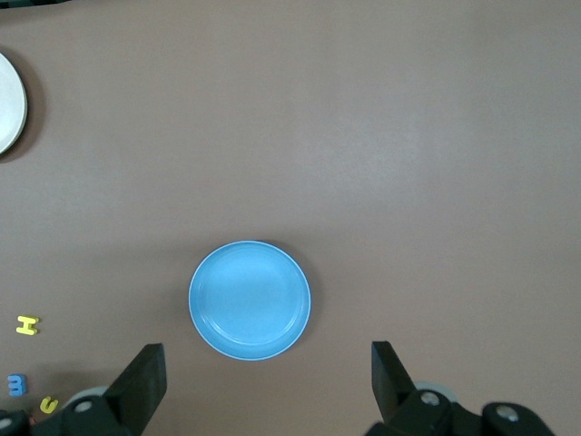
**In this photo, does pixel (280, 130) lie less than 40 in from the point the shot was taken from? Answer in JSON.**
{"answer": true}

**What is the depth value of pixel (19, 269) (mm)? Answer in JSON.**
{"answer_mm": 607}

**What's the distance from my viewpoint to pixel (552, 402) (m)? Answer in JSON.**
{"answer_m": 0.576}

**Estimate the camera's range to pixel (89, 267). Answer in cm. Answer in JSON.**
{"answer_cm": 60.0}

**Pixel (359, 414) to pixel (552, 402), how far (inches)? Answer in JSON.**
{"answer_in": 12.5}

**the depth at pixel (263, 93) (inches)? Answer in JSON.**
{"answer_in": 22.3}

